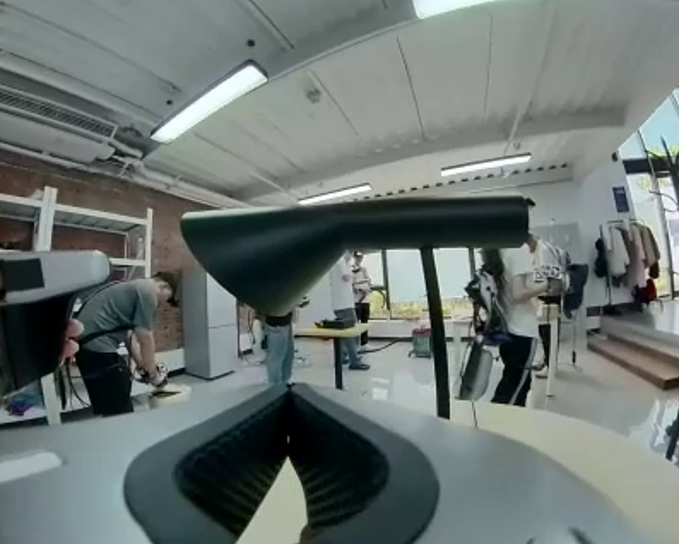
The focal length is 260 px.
| pixel x=81, y=235 compared to pixel x=322, y=185, nearer | pixel x=81, y=235 |
| direct distance pixel x=187, y=363–pixel x=322, y=185 (cm) | 324 |
| range pixel x=81, y=235 to pixel x=520, y=151 (cm) | 522 |
| pixel x=520, y=151 distance to camera (cm) | 295 |
| measured depth of pixel x=392, y=301 (cm) | 484 |
| camera depth of pixel x=200, y=134 (cm) | 217 |
